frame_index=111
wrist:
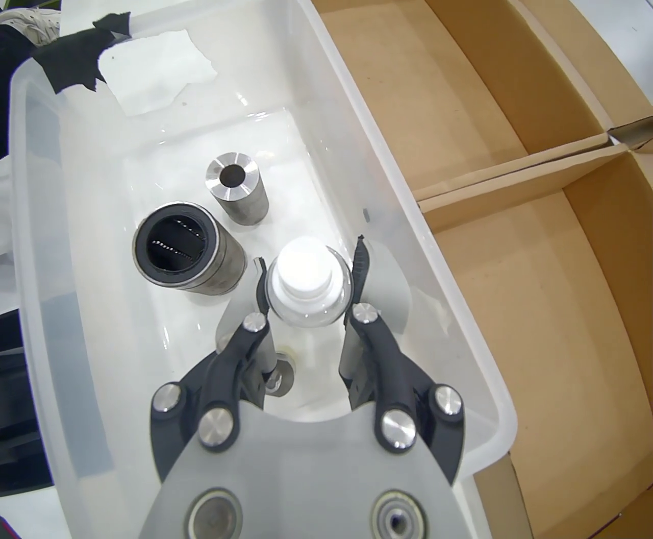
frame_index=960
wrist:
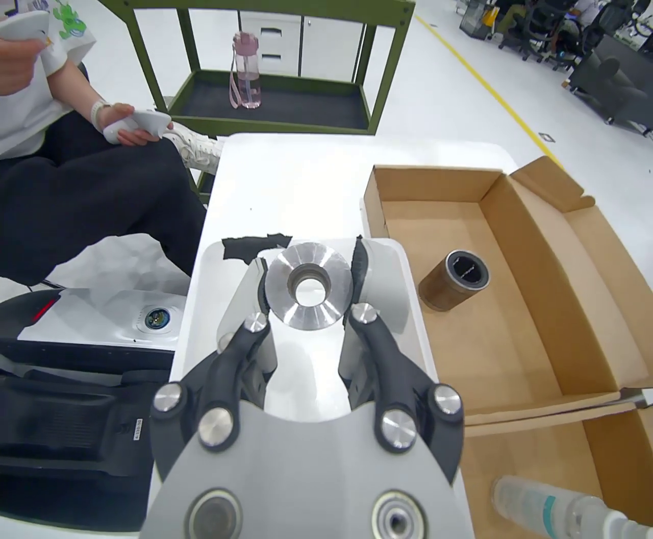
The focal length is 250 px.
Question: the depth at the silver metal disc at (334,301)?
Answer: 11.0 centimeters from the camera.

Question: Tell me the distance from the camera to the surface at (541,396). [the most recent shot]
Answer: Looks like 26.0 centimeters.

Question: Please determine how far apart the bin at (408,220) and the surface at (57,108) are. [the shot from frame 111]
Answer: Looks like 24.7 centimeters.

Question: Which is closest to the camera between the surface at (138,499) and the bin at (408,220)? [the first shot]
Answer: I'd say the bin at (408,220).

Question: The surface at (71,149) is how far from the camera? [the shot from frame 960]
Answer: Around 46.5 centimeters.

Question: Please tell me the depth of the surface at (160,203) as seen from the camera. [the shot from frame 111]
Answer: Somewhere near 21.6 centimeters.

